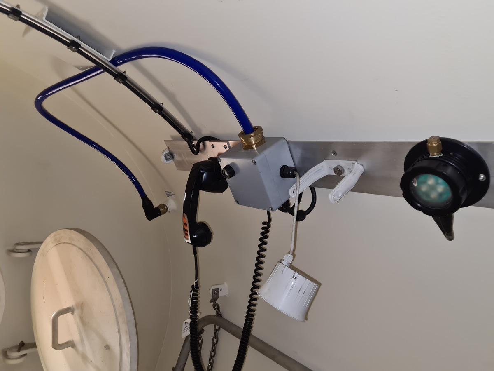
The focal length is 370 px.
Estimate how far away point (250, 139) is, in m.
0.742
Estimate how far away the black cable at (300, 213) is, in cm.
79.5
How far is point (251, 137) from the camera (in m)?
0.742
